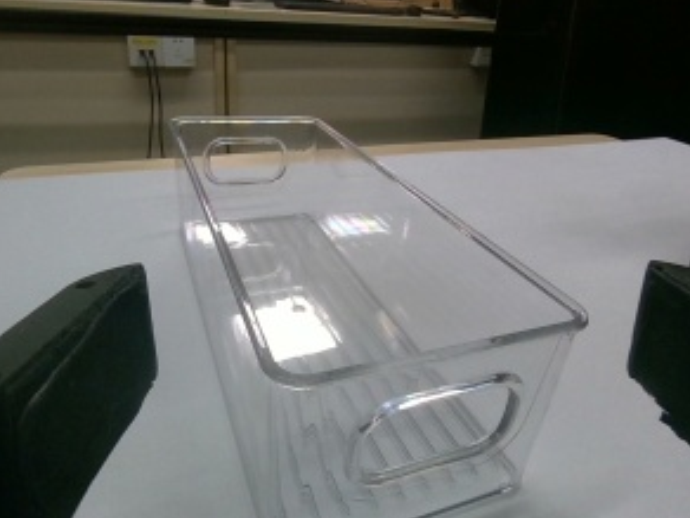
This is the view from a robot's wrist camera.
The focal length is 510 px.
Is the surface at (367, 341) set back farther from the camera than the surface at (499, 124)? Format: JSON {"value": false}
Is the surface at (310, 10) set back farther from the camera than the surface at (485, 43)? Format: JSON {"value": true}
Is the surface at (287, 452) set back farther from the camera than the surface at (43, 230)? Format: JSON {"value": false}
